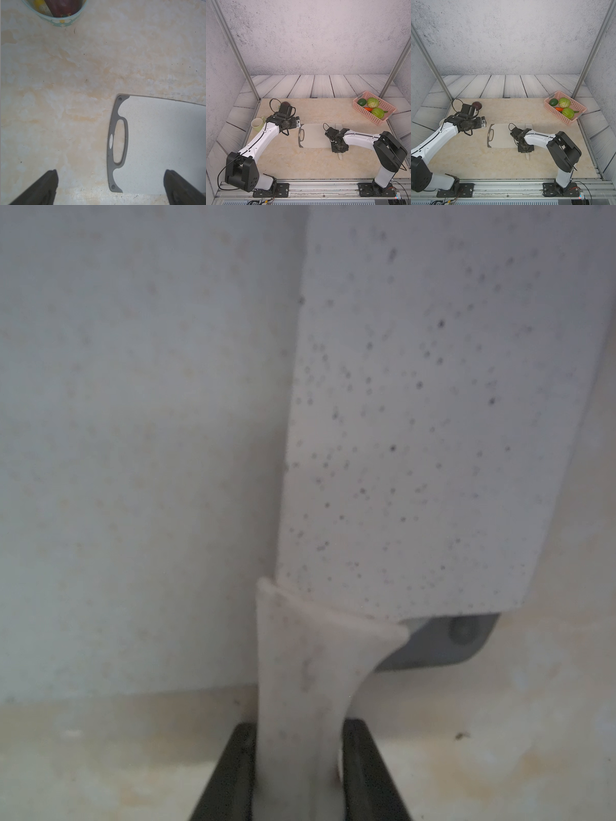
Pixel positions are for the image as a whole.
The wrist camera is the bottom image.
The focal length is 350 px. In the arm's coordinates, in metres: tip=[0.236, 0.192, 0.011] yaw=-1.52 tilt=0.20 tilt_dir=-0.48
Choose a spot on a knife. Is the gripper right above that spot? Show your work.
Knife: pixel (435, 418)
Spot straight below the gripper: (296, 721)
Offset right in the image ≈ 0.025 m
Offset up in the image ≈ 0.075 m
Image right, in the arm's axes = (cos(yaw), sin(yaw)) = (cos(-1.52), sin(-1.52)) = (0.051, -0.999)
Image up, in the arm's axes = (-sin(yaw), cos(yaw)) = (0.999, 0.051)
Move = offset right · image right + offset up · image up = 0.025 · (0.051, -0.999) + 0.075 · (0.999, 0.051) = (0.076, -0.021) m
Goal = tip + move = (0.236, 0.192) + (0.076, -0.021) = (0.312, 0.171) m
Length of the move = √(0.076² + (-0.021)²) = 0.079 m
Lined up (within 0.02 m)? 0.079 ≥ 0.02, so no
